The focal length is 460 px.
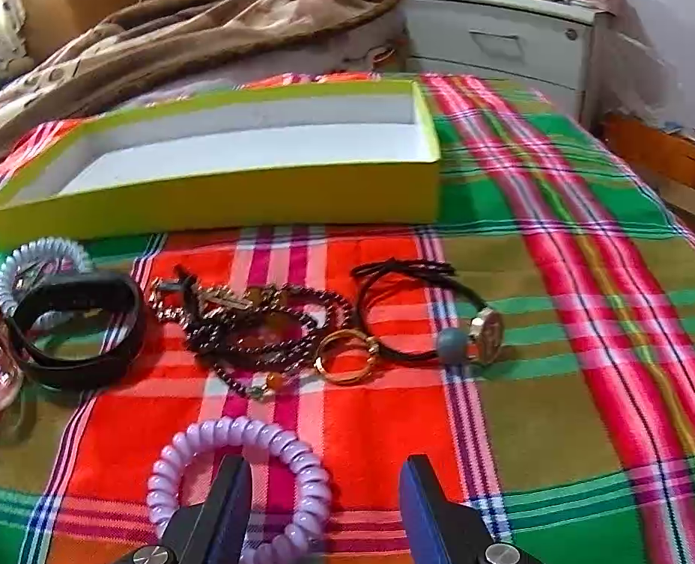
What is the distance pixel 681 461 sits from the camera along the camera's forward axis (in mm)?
117

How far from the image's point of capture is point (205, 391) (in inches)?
6.02

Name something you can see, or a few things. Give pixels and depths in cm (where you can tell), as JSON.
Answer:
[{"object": "round charm", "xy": [487, 327], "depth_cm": 15.1}, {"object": "lilac spiral hair tie", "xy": [169, 485]}, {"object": "black band bracelet", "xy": [79, 330]}, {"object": "gold ring", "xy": [348, 357]}]

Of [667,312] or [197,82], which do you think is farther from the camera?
[197,82]

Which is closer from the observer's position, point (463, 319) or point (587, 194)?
point (463, 319)

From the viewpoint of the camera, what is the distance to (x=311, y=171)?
0.680 feet

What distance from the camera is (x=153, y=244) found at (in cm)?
22.7

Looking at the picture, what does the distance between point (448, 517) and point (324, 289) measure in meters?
0.119

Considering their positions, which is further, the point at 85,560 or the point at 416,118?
the point at 416,118

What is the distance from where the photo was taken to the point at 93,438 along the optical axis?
0.135 m

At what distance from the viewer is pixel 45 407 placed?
146mm

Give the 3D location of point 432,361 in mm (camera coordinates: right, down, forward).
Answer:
(30, 28, 160)

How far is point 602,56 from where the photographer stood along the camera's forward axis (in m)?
0.818

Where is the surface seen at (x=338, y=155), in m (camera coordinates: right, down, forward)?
(-0.005, -0.082, 0.288)

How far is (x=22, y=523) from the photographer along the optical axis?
0.106 m

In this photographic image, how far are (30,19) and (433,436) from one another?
8.939 ft

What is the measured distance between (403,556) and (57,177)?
0.349 meters

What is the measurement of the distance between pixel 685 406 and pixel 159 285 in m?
0.219
